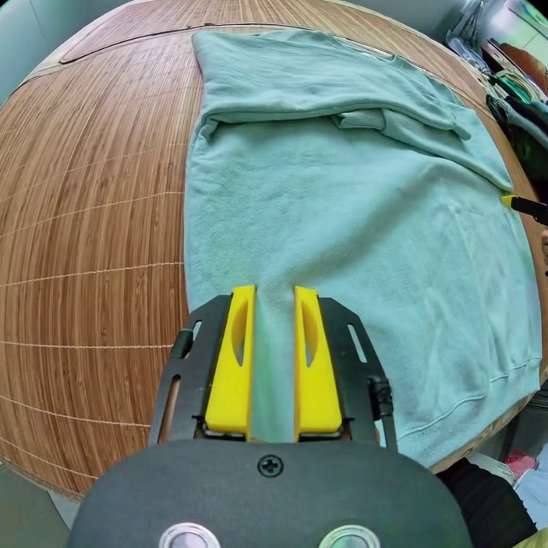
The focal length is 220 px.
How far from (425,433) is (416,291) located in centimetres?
13.8

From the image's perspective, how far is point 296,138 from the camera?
0.663 feet

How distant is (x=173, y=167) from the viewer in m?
0.18

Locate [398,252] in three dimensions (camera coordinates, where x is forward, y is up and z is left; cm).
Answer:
(18.5, 2.1, -11.5)

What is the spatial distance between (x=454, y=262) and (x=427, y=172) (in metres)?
0.11

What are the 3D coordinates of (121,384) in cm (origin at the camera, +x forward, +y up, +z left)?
(13.4, -8.5, 12.1)

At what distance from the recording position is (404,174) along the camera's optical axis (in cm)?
20.5

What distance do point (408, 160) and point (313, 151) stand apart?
117 mm

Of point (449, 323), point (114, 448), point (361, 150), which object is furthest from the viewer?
point (361, 150)

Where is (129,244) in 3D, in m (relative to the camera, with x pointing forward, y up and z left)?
(0.160, 0.027, 0.120)

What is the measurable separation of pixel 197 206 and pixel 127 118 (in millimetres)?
176

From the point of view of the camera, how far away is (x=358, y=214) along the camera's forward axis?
18.7 centimetres

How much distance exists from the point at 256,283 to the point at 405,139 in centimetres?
25.3

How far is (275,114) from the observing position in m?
0.19

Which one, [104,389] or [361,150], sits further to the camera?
[361,150]

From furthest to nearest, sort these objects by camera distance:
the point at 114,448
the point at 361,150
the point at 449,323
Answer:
the point at 361,150
the point at 449,323
the point at 114,448

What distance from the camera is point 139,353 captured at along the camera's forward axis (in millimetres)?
142

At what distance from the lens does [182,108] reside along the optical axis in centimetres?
19.9

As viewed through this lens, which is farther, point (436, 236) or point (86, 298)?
point (436, 236)

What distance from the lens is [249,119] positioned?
191 millimetres

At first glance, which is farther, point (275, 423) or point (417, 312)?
point (417, 312)

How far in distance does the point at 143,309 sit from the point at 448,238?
309 mm

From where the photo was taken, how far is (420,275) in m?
0.18
